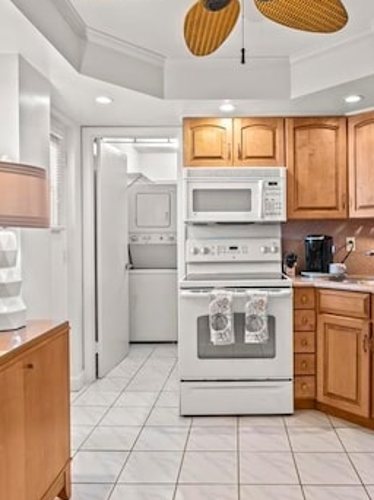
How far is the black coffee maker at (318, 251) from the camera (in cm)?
345.3
